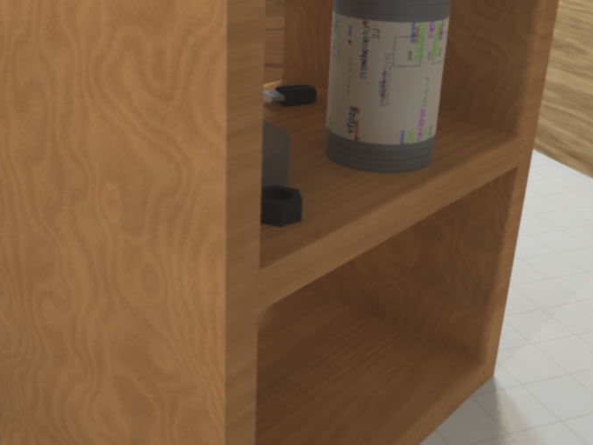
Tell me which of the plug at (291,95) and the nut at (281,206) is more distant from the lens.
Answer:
the plug
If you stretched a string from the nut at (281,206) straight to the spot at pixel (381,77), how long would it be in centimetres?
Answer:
about 9.0 cm
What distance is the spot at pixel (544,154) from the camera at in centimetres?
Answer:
about 96.1 cm
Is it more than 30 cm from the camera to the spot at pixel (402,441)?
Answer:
yes
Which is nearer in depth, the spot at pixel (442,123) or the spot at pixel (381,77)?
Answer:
the spot at pixel (381,77)
